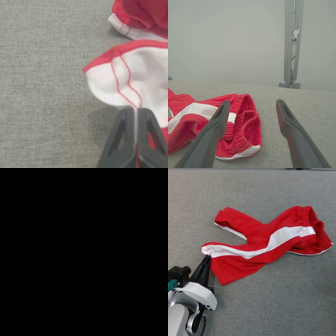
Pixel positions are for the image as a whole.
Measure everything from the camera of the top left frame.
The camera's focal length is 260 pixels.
depth check: the point at [42, 148] vs the point at [134, 90], which is farther The point at [42, 148]
Quick one: depth of the point at [124, 30]? Roughly is fine. 18 centimeters
Using depth, how far is the point at [124, 30] from the point at [72, 114]? Roughly is fine. 8 centimeters
How far is the point at [11, 131] located from the point at [80, 132]? Roughly is fine. 3 centimeters
Between the point at [149, 119] and the point at [11, 131], which is further from where the shot was taken? The point at [11, 131]
